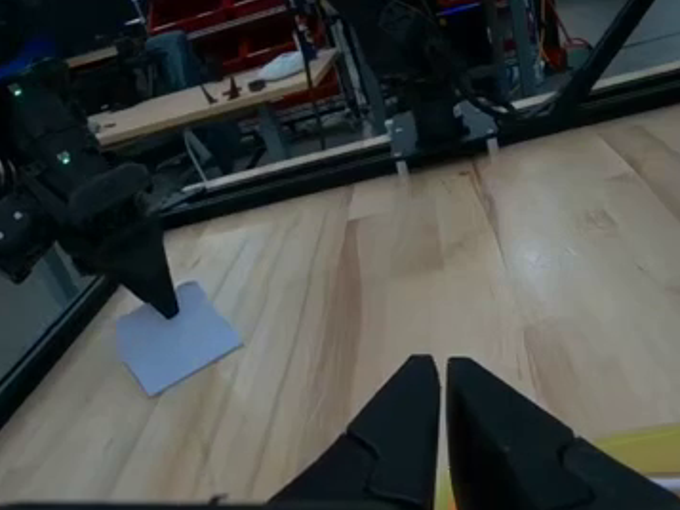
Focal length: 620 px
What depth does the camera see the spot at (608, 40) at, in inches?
26.3 in
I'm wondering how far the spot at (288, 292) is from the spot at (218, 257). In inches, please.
6.2 in
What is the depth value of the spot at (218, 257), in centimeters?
66.4 cm
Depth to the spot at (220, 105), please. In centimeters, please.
232.3 cm
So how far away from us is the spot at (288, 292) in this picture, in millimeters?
534 mm
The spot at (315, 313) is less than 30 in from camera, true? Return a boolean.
True
